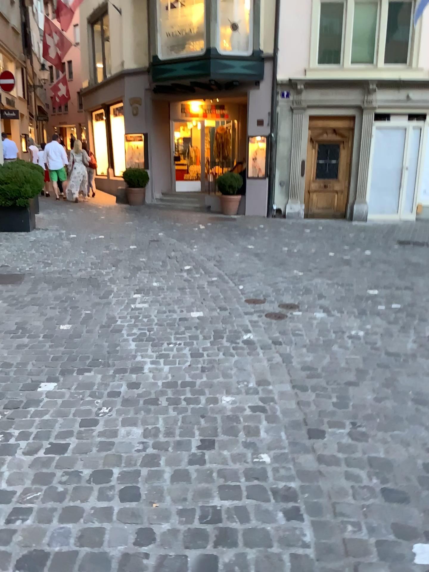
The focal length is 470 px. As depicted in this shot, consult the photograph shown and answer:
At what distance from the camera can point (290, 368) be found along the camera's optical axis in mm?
3066

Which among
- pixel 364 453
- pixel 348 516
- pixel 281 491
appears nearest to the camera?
pixel 348 516

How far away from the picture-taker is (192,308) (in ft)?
14.0

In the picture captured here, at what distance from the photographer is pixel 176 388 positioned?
9.07ft

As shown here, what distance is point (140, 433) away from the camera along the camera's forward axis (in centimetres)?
229

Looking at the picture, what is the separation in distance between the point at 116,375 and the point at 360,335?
1842 millimetres

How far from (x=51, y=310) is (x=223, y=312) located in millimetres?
1495

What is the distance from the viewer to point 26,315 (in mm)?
3973

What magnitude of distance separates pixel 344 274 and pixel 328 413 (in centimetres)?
267

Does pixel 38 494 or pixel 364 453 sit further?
pixel 364 453

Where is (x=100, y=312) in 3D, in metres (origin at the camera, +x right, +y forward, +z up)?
(-0.98, 4.11, -0.29)

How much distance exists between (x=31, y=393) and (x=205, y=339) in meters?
1.31

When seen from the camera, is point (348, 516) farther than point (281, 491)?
No

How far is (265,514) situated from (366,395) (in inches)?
46.6

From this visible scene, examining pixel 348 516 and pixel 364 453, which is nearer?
pixel 348 516

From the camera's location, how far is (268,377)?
294 cm

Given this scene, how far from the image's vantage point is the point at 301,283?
4.79 metres

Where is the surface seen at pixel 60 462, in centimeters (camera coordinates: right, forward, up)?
(-67, 206, -79)

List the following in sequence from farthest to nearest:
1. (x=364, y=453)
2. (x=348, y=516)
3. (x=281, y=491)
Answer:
(x=364, y=453), (x=281, y=491), (x=348, y=516)

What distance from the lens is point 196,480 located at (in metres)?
1.96

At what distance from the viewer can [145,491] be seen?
1.89 metres

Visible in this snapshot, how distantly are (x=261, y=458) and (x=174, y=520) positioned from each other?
1.73ft

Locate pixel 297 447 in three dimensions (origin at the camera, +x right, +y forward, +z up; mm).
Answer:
(390, 2213, -780)
